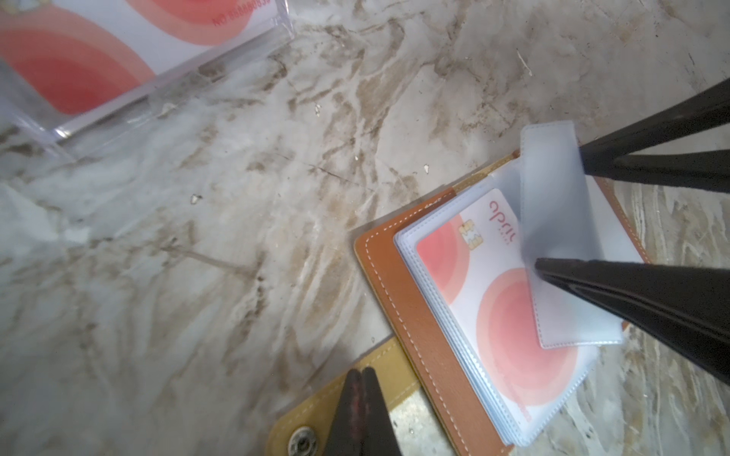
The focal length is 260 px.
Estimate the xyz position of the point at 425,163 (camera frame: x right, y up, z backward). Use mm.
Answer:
(33, 36, -130)

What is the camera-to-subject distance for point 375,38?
5.43 inches

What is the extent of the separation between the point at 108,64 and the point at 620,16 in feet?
1.119

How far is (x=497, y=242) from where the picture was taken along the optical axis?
0.382 feet

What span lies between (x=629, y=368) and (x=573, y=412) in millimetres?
47

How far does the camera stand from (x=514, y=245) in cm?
11.9

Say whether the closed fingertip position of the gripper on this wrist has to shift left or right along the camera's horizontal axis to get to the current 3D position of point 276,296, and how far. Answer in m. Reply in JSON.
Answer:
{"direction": "left", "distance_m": 0.032}

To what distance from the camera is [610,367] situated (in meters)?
0.136

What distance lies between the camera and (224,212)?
100mm

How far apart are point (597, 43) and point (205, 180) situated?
0.926 feet

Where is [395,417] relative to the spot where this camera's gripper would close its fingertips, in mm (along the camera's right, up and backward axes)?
(15, -15, -8)

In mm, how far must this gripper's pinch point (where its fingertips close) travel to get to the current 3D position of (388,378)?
14

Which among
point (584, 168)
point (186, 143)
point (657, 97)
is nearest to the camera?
point (186, 143)

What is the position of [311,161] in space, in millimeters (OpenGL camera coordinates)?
(-22, 32, -114)

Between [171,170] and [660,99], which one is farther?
[660,99]

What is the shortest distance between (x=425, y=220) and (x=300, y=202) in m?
0.054

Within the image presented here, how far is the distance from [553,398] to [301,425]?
105mm

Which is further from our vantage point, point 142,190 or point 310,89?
point 310,89

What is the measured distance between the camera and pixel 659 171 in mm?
110

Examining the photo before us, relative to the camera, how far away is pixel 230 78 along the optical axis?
0.112 meters

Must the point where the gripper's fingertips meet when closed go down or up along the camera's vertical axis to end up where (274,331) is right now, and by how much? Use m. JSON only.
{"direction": "up", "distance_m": 0.019}

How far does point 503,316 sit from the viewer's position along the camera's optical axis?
0.111 meters

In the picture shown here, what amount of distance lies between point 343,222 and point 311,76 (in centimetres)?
6.8

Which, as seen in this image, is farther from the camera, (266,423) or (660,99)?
(660,99)

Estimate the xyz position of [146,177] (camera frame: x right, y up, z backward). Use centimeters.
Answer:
(-7.9, 2.2, -9.5)

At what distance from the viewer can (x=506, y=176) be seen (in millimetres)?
127

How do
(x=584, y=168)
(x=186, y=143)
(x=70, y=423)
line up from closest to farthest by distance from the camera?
1. (x=70, y=423)
2. (x=186, y=143)
3. (x=584, y=168)
